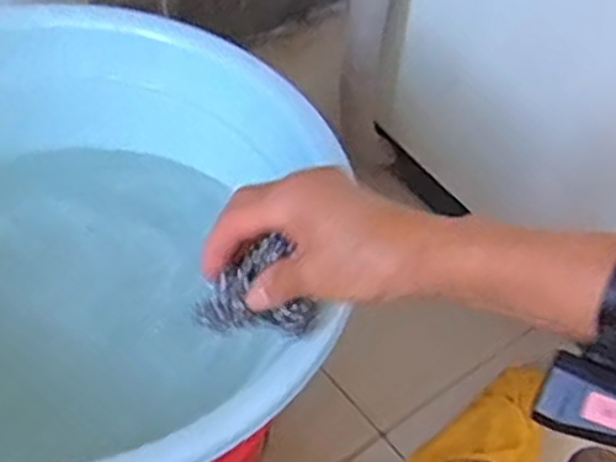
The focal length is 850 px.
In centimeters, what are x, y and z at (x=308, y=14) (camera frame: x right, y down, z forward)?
(0.1, -30.4, 124.5)

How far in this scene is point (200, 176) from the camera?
667 millimetres

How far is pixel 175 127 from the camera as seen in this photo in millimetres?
649

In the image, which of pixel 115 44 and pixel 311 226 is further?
pixel 115 44

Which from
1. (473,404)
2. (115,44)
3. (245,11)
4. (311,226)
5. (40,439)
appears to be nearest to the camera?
(311,226)

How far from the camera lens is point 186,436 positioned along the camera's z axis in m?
0.434

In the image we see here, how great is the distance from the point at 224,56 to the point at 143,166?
0.379 feet

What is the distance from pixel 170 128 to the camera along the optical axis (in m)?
0.650

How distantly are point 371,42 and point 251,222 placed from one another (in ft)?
1.750

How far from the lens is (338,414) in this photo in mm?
846

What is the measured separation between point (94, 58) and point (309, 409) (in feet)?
1.341

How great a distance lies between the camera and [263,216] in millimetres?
421

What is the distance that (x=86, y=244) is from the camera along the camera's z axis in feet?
2.123

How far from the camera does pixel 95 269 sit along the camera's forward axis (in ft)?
2.093

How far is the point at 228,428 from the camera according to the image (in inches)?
17.26

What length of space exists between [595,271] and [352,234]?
0.108 m

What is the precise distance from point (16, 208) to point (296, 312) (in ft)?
0.966

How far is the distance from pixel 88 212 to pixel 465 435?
381mm

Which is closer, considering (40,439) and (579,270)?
(579,270)

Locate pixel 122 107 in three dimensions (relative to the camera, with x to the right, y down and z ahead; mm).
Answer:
(-137, -90, 645)

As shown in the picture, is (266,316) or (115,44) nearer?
(266,316)

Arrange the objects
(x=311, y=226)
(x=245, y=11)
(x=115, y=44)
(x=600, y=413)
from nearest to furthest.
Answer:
(x=600, y=413), (x=311, y=226), (x=115, y=44), (x=245, y=11)

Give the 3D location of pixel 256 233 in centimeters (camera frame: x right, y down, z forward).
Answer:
(-2.5, 0.2, 42.6)
